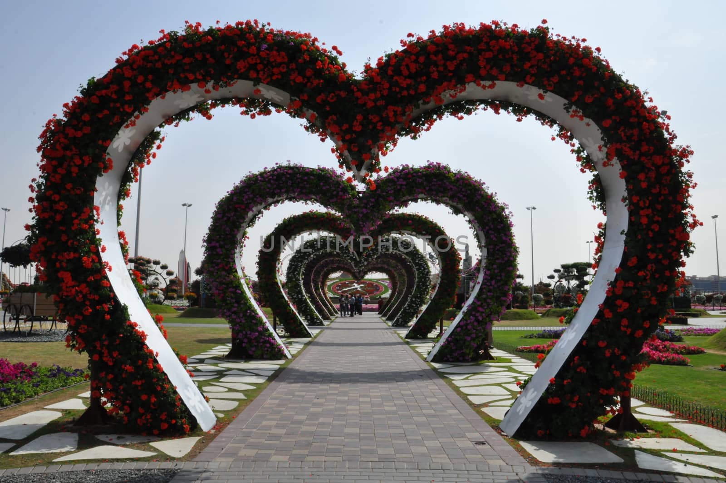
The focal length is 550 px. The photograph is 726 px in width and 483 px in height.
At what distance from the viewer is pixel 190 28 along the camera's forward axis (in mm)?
5418

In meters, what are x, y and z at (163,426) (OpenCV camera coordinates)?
(-1.92, 1.78, 5.27)

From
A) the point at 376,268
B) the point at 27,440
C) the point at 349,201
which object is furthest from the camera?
the point at 376,268

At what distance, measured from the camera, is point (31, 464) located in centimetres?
438

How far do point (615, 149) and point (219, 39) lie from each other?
4.01 meters

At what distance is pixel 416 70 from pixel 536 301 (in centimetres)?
4194

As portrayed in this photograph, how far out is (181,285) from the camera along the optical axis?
70312 mm

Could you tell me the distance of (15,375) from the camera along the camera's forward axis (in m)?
7.82

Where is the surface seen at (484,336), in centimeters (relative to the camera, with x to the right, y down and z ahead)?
(245, 190, 1098)

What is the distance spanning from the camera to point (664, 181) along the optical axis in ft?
16.7

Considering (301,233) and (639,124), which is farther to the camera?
(301,233)

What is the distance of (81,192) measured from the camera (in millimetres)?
5422

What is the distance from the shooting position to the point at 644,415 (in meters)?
6.31

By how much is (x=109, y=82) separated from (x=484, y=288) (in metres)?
7.74

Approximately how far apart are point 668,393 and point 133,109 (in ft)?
25.5

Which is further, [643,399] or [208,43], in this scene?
[643,399]

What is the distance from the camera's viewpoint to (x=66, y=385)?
25.9ft

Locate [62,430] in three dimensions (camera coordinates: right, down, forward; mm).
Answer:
(-2981, 1872, 5414)

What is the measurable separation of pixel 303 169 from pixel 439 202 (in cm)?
305

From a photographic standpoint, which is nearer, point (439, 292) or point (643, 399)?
point (643, 399)

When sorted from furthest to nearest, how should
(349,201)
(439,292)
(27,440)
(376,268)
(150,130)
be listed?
(376,268) > (439,292) > (349,201) > (150,130) > (27,440)

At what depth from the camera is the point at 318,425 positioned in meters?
5.87

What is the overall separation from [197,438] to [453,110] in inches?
167
